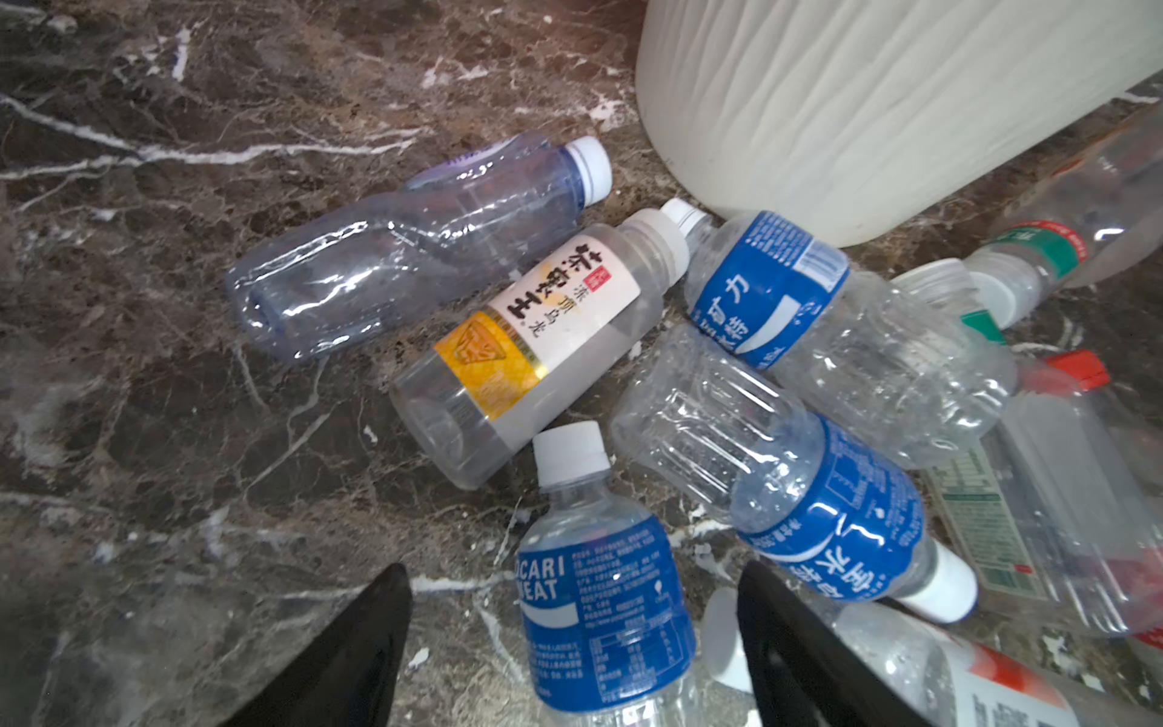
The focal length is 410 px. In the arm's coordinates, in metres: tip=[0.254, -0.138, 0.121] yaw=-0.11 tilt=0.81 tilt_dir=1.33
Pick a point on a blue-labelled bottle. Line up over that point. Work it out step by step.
Blue-labelled bottle: at (604, 598)
Going straight down, the gripper lands at: (544, 557)
Error right in the picture ≈ 0.019 m
Error up in the picture ≈ -0.012 m
Picture right, in the arm's axes = (cos(yaw), sin(yaw)) = (cos(-0.11), sin(-0.11)) = (0.994, -0.110)
Picture up, in the arm's axes = (-sin(yaw), cos(yaw)) = (0.110, 0.994)
Move = error right × picture right + error up × picture up = 0.019 × (0.994, -0.110) + (-0.012) × (0.110, 0.994) = (0.018, -0.014) m
New position = tip + move = (0.254, -0.138) + (0.018, -0.014) = (0.272, -0.152) m
Distance to move = √(0.018² + (-0.014)²) = 0.023 m
Lined up to begin with (within 0.02 m)? 0.023 ≥ 0.02, so no
